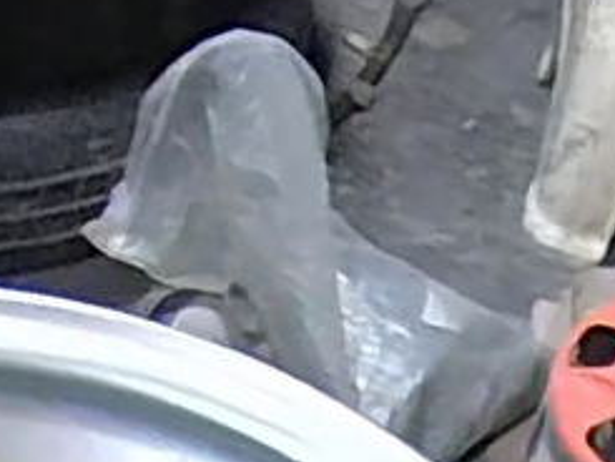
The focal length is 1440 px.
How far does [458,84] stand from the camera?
119.0 cm

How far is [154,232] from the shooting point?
2.712 ft

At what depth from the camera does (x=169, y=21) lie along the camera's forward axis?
3.293ft

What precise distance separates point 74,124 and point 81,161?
0.025 metres

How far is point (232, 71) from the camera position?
2.644 ft

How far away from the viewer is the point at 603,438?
32.79 inches

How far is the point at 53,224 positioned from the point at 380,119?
1.006 feet

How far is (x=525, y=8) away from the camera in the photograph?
125.8cm

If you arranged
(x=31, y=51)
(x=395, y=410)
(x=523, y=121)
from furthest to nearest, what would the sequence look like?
(x=523, y=121), (x=31, y=51), (x=395, y=410)

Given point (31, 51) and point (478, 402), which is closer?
point (478, 402)

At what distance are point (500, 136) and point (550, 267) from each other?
0.478 feet

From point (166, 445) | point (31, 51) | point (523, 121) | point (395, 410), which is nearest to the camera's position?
point (166, 445)

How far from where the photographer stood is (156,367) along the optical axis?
1.482ft

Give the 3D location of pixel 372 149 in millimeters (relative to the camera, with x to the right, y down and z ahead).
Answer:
(51, -63, 1123)

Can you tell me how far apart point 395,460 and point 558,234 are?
2.022 ft

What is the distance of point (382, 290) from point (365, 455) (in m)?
0.415

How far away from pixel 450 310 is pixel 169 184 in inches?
7.45

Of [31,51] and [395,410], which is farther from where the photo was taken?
[31,51]

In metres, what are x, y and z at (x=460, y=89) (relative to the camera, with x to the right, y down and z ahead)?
(0.126, -0.117, 1.186)

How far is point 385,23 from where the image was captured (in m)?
1.242

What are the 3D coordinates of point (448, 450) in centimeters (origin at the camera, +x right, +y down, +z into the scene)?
(8.2, 12.8, 84.0)

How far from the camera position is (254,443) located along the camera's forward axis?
0.452 metres

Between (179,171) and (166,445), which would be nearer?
(166,445)
